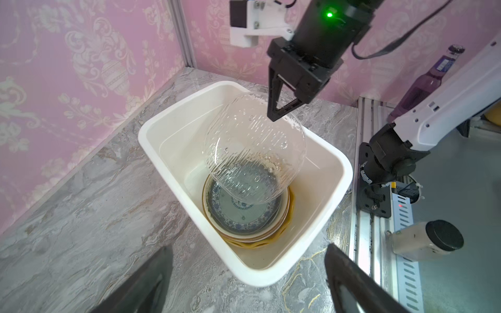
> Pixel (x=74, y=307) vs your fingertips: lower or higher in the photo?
lower
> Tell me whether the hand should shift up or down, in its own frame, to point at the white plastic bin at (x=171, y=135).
down
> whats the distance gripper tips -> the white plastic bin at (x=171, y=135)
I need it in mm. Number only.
335
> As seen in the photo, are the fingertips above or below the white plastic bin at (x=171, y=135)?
below
